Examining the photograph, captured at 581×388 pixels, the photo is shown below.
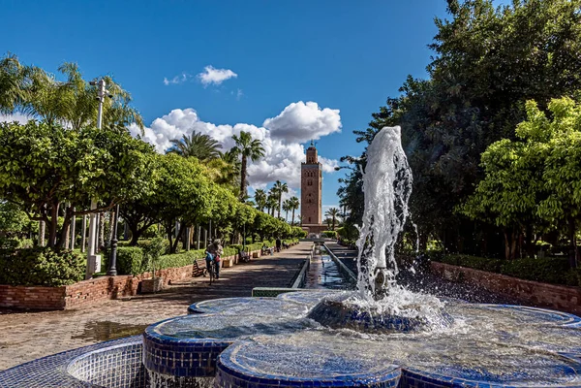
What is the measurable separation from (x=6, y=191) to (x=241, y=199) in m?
30.4

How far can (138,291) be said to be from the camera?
12562 mm

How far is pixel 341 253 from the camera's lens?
40719 mm

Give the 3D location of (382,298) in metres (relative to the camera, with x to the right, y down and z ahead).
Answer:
(1.15, 1.29, 5.21)

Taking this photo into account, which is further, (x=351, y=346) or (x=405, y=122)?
(x=405, y=122)

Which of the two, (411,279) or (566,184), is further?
(411,279)

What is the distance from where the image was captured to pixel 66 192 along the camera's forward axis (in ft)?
31.7

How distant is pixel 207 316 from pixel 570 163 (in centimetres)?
788

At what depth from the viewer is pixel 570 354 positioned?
3727 mm

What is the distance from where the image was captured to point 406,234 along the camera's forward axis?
24.8 metres

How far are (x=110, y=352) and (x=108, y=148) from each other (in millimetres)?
6337

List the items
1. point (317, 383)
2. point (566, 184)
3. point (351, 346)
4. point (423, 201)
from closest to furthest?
point (317, 383), point (351, 346), point (566, 184), point (423, 201)

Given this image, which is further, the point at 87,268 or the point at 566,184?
the point at 87,268

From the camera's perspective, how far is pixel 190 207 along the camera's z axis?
51.7ft

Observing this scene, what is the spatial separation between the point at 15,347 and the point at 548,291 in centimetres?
1123

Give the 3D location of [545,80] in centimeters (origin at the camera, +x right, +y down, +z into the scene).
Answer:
(867, -383, 1430)

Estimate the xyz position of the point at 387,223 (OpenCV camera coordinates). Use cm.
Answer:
(149, 45, 645)

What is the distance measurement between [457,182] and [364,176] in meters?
8.87

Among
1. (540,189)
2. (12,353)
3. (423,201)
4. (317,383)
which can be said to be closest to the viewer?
(317,383)

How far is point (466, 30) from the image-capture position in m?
16.4

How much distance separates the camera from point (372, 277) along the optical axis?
216 inches

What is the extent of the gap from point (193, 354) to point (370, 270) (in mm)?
2957

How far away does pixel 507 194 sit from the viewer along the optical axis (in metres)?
11.0
